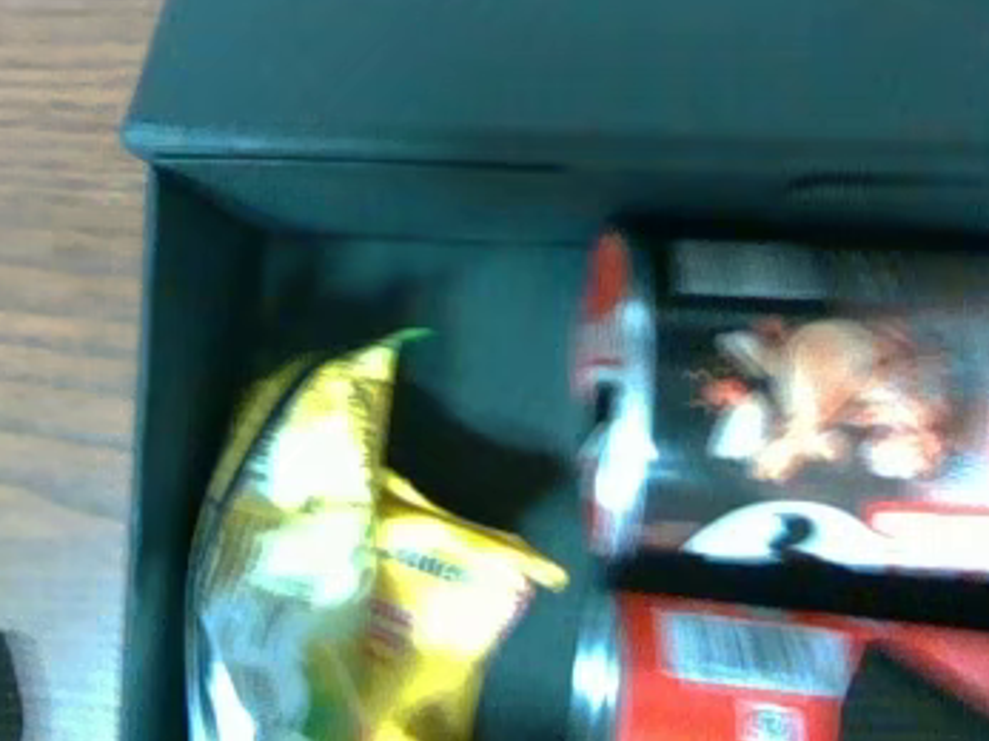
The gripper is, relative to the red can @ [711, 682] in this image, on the left.
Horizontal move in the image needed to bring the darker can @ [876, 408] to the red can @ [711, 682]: left.
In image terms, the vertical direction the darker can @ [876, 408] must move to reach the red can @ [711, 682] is down.
